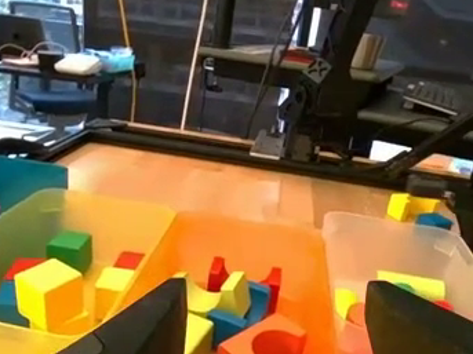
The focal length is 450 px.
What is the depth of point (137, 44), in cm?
314.7
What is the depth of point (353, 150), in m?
1.028
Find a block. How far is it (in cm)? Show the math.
Pixel: (71, 247)
Opposite edges: (53, 238), (92, 256)
Apparent span = sqrt((92 - 53)^2 + (256 - 238)^2) = 43 px
Actual span: about 3.6 cm
Distance = focal length * actual span / apparent span = 450 * 3.6 / 43 = 37.7 cm
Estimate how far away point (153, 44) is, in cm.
313.6
